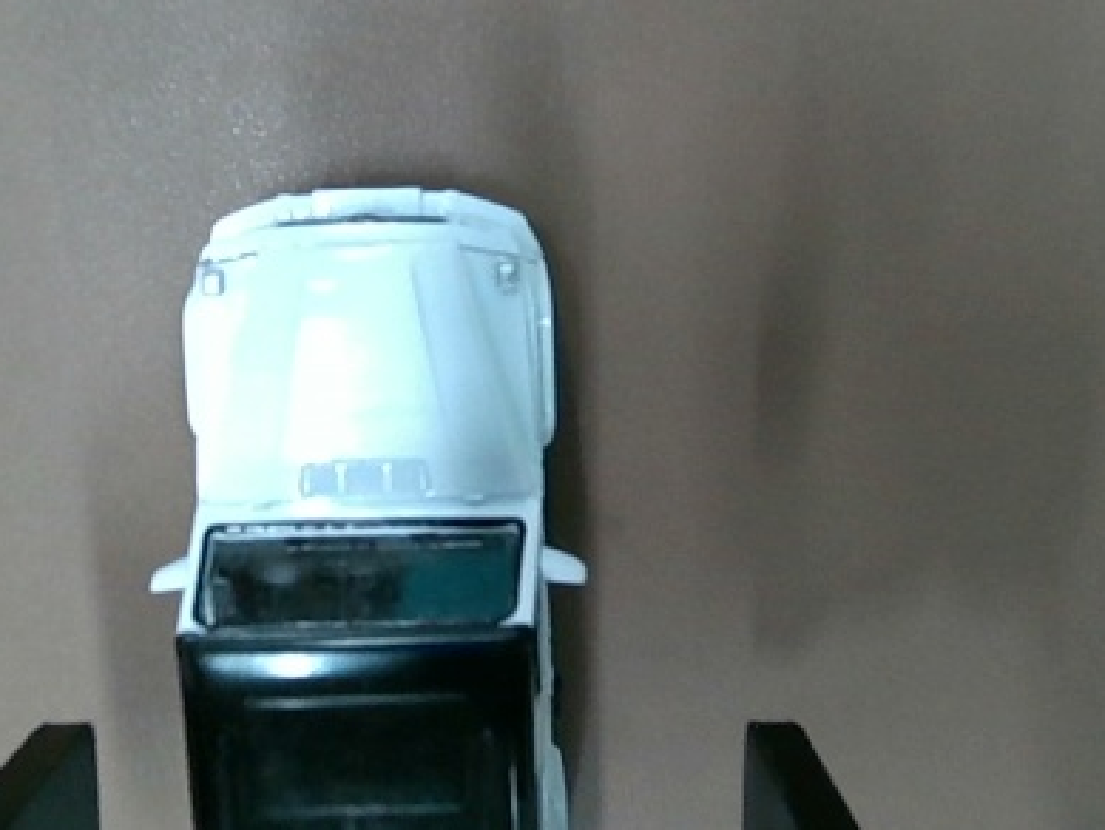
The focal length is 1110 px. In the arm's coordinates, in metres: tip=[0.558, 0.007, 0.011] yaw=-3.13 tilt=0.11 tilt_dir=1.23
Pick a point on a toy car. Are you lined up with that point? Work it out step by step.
Toy car: at (365, 572)
Spot straight below the gripper: (422, 747)
Offset right in the image ≈ -0.004 m
Offset up in the image ≈ 0.037 m
Image right, in the arm's axes = (cos(yaw), sin(yaw)) = (cos(-3.13), sin(-3.13)) = (-1.000, -0.012)
Image up, in the arm's axes = (-sin(yaw), cos(yaw)) = (0.012, -1.000)
Move = offset right × image right + offset up × image up = -0.004 × (-1.000, -0.012) + 0.037 × (0.012, -1.000) = (0.004, -0.037) m
Goal = tip + move = (0.558, 0.007) + (0.004, -0.037) = (0.562, -0.030) m
Distance to move = √(0.004² + (-0.037)²) = 0.037 m
Lined up (within 0.02 m)? 0.037 ≥ 0.02, so no
